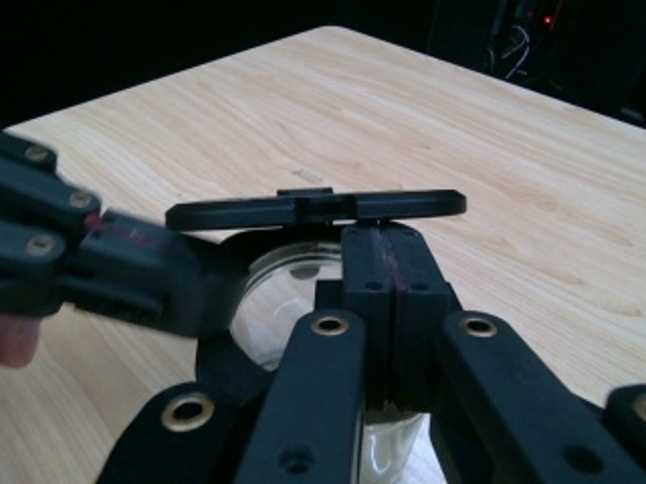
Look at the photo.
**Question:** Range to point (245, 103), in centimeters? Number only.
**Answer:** 41.9

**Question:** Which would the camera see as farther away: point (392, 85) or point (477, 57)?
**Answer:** point (477, 57)

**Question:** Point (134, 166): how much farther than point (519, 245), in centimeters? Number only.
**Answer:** 6.4

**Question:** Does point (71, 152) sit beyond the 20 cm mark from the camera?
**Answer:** yes

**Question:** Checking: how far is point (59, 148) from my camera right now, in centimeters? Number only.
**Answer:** 36.0

